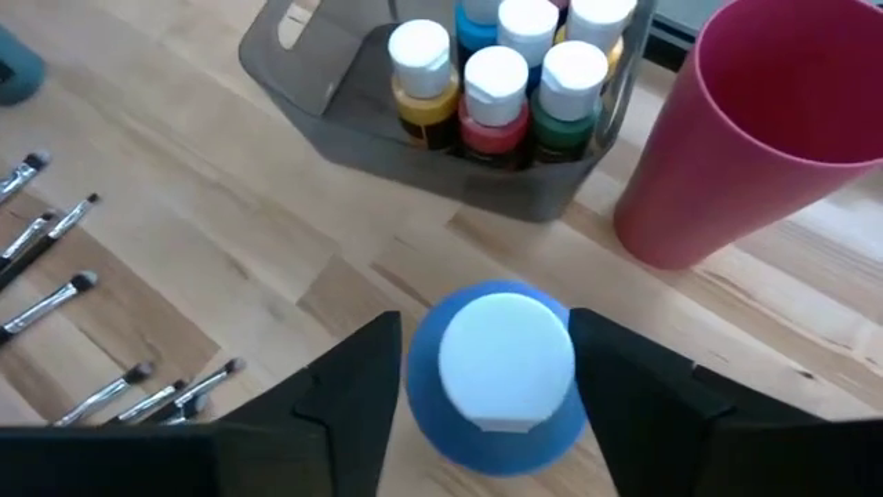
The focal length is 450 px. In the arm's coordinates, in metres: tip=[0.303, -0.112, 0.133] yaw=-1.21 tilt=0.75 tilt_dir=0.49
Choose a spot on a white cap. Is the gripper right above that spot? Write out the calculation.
White cap: at (507, 361)
Spot straight below the gripper: (494, 325)
Offset right in the picture ≈ 0.003 m
Offset up in the picture ≈ -0.011 m
Picture right, in the arm's axes = (cos(yaw), sin(yaw)) = (cos(-1.21), sin(-1.21)) = (0.353, -0.936)
Picture up, in the arm's axes = (-sin(yaw), cos(yaw)) = (0.936, 0.353)
Move = offset right * picture right + offset up * picture up = 0.003 * (0.353, -0.936) + (-0.011) * (0.936, 0.353) = (-0.009, -0.007) m
Goal = tip + move = (0.303, -0.112) + (-0.009, -0.007) = (0.294, -0.119) m
Distance to move = sqrt((-0.009)^2 + (-0.007)^2) = 0.011 m
Lined up (within 0.02 m)? 0.011 < 0.02, so yes
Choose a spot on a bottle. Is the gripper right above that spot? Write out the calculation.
Bottle: at (424, 75)
Spot straight below the gripper: (494, 325)
Offset right in the picture ≈ -0.028 m
Offset up in the picture ≈ 0.121 m
Picture right, in the arm's axes = (cos(yaw), sin(yaw)) = (cos(-1.21), sin(-1.21)) = (0.353, -0.936)
Picture up, in the arm's axes = (-sin(yaw), cos(yaw)) = (0.936, 0.353)
Move = offset right * picture right + offset up * picture up = -0.028 * (0.353, -0.936) + 0.121 * (0.936, 0.353) = (0.103, 0.069) m
Goal = tip + move = (0.303, -0.112) + (0.103, 0.069) = (0.406, -0.043) m
Distance to move = sqrt(0.103^2 + 0.069^2) = 0.124 m
Lined up (within 0.02 m)? 0.124 >= 0.02, so no
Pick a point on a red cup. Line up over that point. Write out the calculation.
Red cup: at (727, 185)
Spot straight below the gripper: (494, 325)
Offset right in the picture ≈ 0.086 m
Offset up in the picture ≈ 0.057 m
Picture right, in the arm's axes = (cos(yaw), sin(yaw)) = (cos(-1.21), sin(-1.21)) = (0.353, -0.936)
Picture up, in the arm's axes = (-sin(yaw), cos(yaw)) = (0.936, 0.353)
Move = offset right * picture right + offset up * picture up = 0.086 * (0.353, -0.936) + 0.057 * (0.936, 0.353) = (0.084, -0.060) m
Goal = tip + move = (0.303, -0.112) + (0.084, -0.060) = (0.387, -0.172) m
Distance to move = sqrt(0.084^2 + (-0.060)^2) = 0.103 m
Lined up before the move (within 0.02 m)? 0.103 >= 0.02, so no
